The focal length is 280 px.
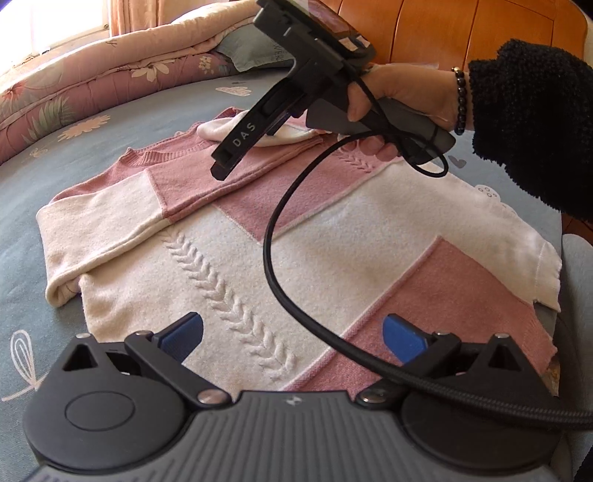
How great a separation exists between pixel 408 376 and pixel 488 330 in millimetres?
168

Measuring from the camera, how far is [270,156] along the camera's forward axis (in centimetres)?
31.7

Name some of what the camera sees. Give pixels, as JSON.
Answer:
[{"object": "fuzzy black sleeve", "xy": [537, 125]}, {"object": "black cable", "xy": [267, 252]}, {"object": "wooden headboard", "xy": [463, 29]}, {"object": "dark bead bracelet", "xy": [460, 99]}]

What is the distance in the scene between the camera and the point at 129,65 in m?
0.592

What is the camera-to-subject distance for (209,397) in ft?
0.201

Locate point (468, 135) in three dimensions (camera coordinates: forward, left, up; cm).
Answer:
(49.3, -39.6, 26.2)

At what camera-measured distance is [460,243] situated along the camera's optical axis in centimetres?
23.9

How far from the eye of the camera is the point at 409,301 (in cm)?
18.8

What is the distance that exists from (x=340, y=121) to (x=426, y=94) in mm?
78

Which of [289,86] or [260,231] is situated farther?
[260,231]

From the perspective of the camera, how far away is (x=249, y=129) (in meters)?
0.188

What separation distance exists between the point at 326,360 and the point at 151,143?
15.92 inches

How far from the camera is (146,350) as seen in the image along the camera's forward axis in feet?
0.263

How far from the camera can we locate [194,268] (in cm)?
20.2

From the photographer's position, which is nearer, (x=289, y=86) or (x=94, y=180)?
(x=289, y=86)

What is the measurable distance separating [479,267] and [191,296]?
0.250 metres

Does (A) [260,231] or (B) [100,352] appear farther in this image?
(A) [260,231]

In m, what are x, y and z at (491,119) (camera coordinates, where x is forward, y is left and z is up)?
(0.162, -0.161, 0.106)
